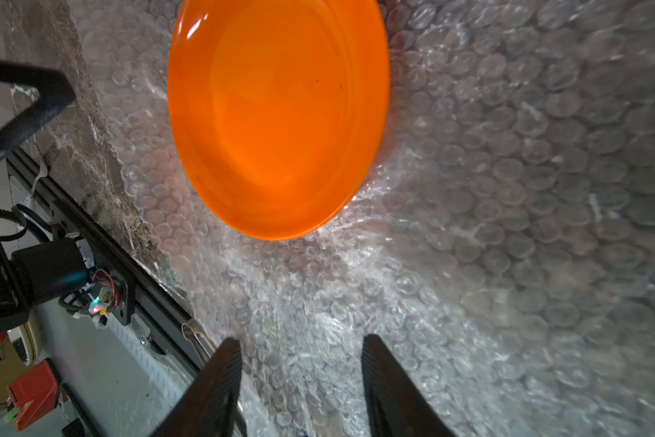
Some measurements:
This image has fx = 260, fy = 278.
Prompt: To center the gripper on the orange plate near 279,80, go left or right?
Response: left

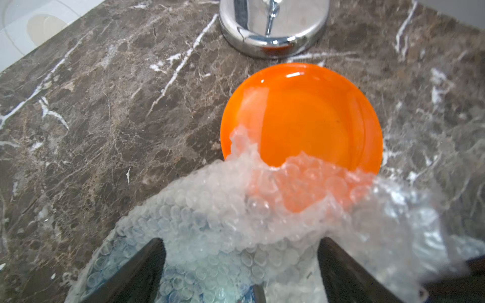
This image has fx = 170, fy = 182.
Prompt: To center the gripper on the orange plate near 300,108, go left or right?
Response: right

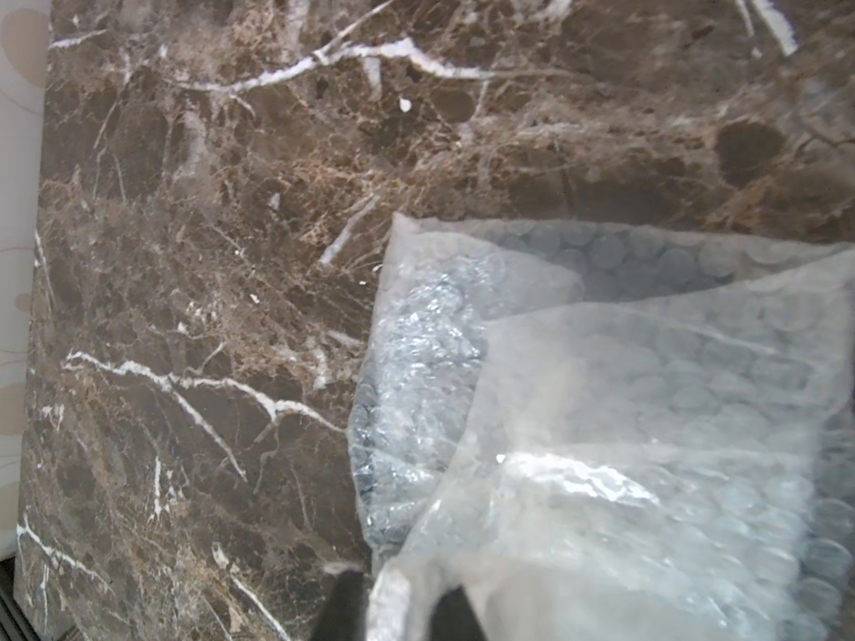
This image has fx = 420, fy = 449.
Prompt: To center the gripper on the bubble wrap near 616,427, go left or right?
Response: right

